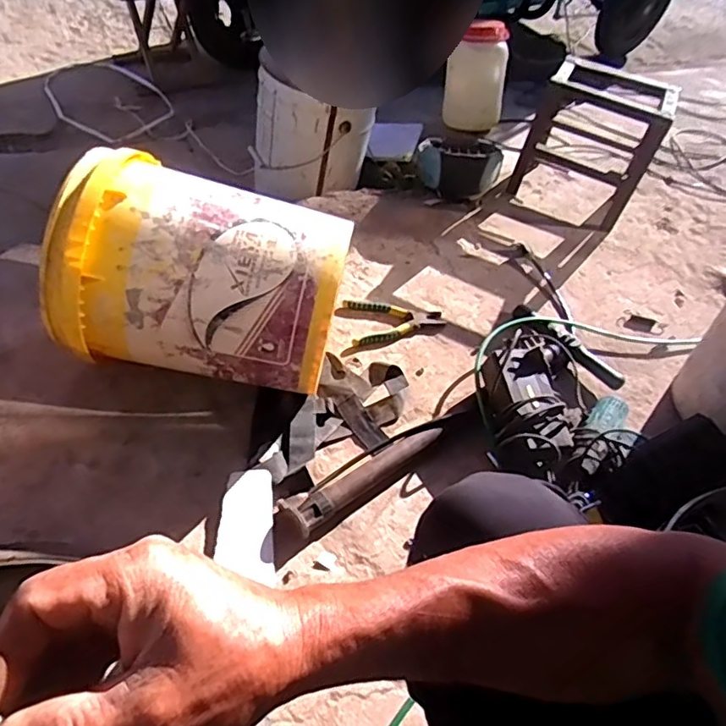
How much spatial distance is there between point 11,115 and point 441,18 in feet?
4.137

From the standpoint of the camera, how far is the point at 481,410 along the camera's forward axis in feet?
2.952

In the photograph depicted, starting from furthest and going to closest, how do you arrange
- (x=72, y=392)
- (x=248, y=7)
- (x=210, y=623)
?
(x=248, y=7)
(x=72, y=392)
(x=210, y=623)

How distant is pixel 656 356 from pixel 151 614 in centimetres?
111.1

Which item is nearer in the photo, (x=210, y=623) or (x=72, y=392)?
(x=210, y=623)

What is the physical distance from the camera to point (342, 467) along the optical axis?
0.855 metres

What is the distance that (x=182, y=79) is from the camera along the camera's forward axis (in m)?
2.091

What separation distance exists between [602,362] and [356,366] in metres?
0.445

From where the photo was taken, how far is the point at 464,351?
3.440 ft

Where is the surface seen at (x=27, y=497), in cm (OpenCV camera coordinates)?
(-43.9, 17.5, 76.3)

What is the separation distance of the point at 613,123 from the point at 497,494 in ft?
5.516

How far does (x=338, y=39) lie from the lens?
6.208 ft

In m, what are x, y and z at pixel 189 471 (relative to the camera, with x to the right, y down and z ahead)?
(-0.240, 0.151, 0.811)

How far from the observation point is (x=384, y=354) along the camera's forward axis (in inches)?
40.04

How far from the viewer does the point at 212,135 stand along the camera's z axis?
172.5cm

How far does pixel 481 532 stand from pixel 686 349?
932 millimetres

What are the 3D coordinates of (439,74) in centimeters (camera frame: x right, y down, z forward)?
(22.2, -83.6, 169.3)

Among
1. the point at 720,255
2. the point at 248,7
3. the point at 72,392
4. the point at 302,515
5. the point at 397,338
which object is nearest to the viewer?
the point at 302,515

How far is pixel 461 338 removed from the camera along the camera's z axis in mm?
1084

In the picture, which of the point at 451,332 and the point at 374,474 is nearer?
the point at 374,474

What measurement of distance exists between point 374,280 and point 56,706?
99.4cm

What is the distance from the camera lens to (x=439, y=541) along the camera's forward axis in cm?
40.4

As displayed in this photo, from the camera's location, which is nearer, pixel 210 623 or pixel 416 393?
pixel 210 623
